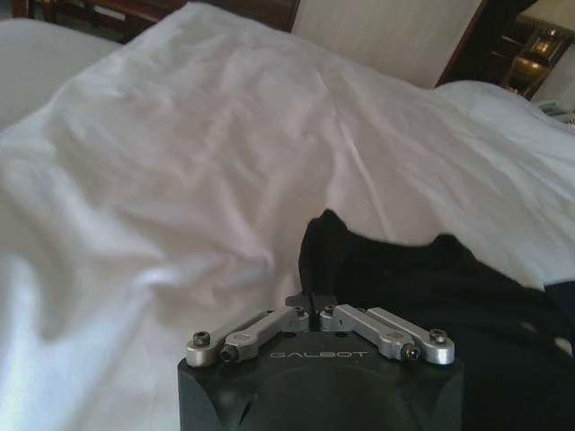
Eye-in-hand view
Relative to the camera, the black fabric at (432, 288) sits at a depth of 30 centimetres.
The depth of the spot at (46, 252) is 22 centimetres.
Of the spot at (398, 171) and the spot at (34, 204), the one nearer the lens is the spot at (34, 204).
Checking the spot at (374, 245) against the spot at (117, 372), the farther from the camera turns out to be the spot at (374, 245).
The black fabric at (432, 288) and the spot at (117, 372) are 24 centimetres apart.
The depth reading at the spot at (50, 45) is 98 centimetres.
